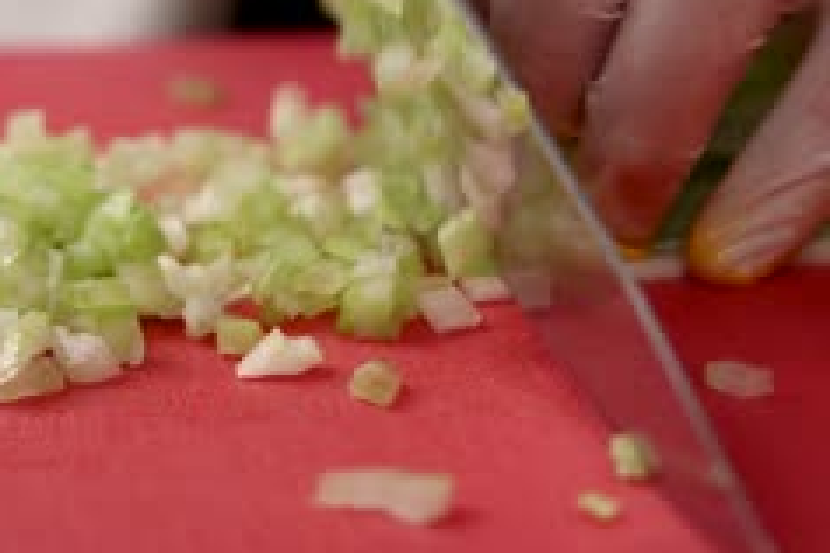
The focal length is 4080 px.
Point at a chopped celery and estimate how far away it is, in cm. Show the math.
Location: (386, 491)
Opposite edges: (316, 488), (453, 498)
Apparent span = sqrt((453 - 316)^2 + (498 - 488)^2) = 137 px
Actual span ≈ 2.1 cm
Depth = focal length * actual span / apparent span = 4080 * 2.1 / 137 = 62.5 cm
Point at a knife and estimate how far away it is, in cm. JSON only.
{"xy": [537, 183], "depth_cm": 65.0}
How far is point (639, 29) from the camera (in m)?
0.679
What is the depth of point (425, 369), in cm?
66.9
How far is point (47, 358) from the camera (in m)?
0.660
